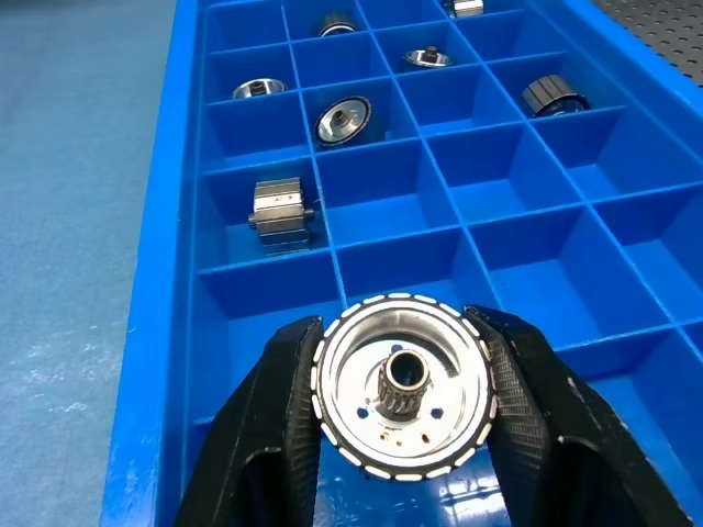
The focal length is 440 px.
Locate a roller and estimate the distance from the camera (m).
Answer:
[403, 399], 0.082 m

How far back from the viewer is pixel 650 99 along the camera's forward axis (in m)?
0.188

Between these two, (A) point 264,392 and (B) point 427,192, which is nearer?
(A) point 264,392

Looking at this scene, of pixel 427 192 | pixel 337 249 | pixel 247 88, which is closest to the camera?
pixel 337 249

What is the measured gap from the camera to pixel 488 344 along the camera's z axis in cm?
9.2

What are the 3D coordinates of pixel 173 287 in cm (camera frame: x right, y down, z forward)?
(-5.3, 0.6, 12.8)

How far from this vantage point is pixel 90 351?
0.587 feet

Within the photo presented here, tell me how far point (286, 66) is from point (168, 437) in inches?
8.77

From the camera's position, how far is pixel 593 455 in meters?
0.062

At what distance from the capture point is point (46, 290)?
0.647ft

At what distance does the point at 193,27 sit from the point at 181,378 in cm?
18.5

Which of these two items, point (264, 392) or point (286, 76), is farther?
point (286, 76)

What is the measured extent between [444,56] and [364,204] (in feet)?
0.378

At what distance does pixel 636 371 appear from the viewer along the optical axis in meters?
0.152

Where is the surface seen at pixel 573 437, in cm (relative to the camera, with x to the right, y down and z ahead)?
(3.3, 2.5, 6.2)

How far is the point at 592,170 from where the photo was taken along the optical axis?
0.731ft

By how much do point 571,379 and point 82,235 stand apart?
0.226m

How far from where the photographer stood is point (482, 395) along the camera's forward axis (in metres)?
0.085
